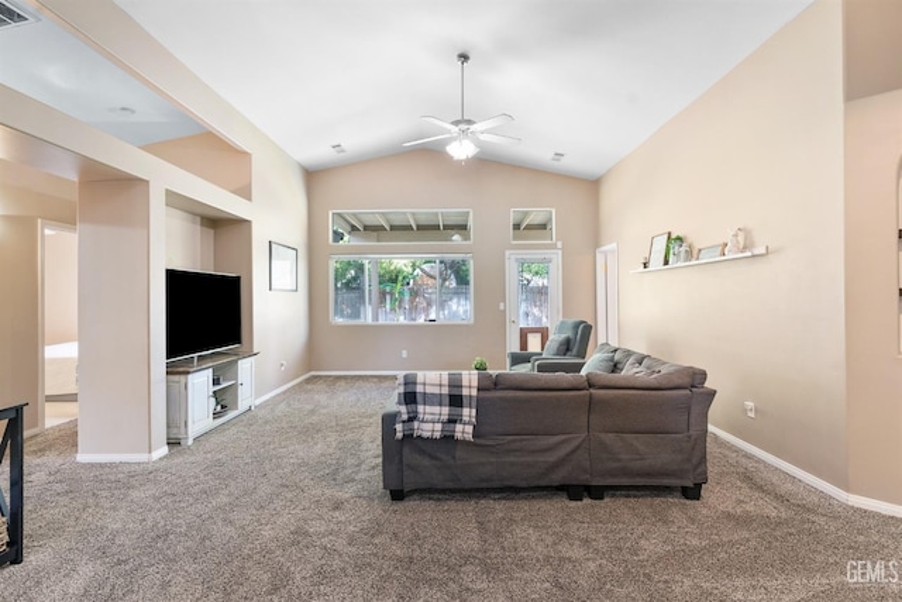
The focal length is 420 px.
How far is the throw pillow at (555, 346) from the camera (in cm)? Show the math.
Edges: (544, 346), (569, 346)
Real size ≈ 28.4 cm
Apparent size = 569 − 544 = 25 px
Distance from the camera = focal length × real size / apparent size = 420 × 28.4 / 25 = 477.1 cm
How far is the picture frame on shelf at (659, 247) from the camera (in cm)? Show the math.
Edges: (661, 233), (656, 268)
Real size ≈ 40.3 cm
Apparent size = √((661 − 656)² + (268 − 233)²) = 35 px
Distance from the camera = focal length × real size / apparent size = 420 × 40.3 / 35 = 483.6 cm
